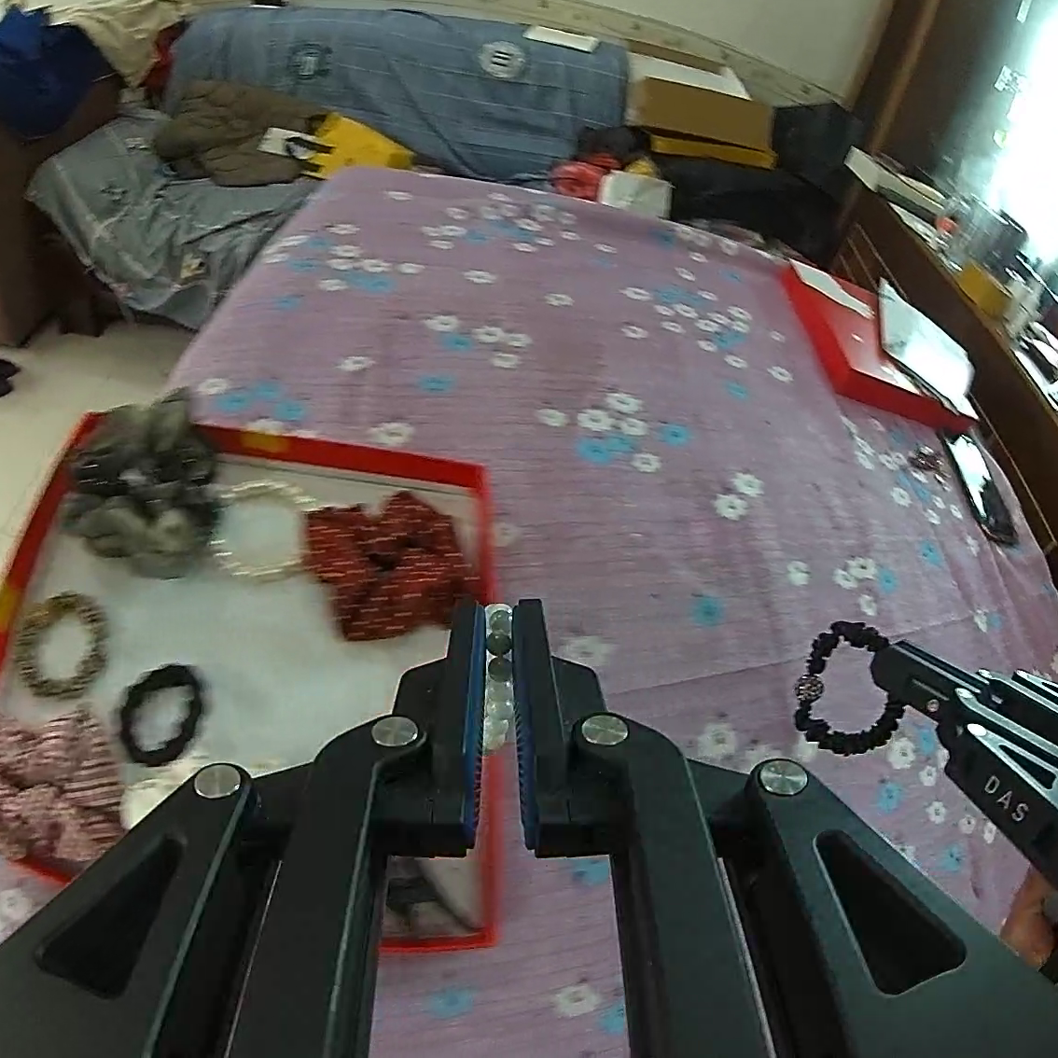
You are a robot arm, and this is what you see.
The width of the red scrunchie at pixel (393, 564) is 7.9 cm.
From the camera's viewpoint, the closer of the red tray at pixel (353, 457) and the grey scrunchie at pixel (143, 489) is the grey scrunchie.
Between the flowered bed at pixel (598, 331) and the red scrunchie at pixel (393, 564), the one that lies farther from the camera is the flowered bed.
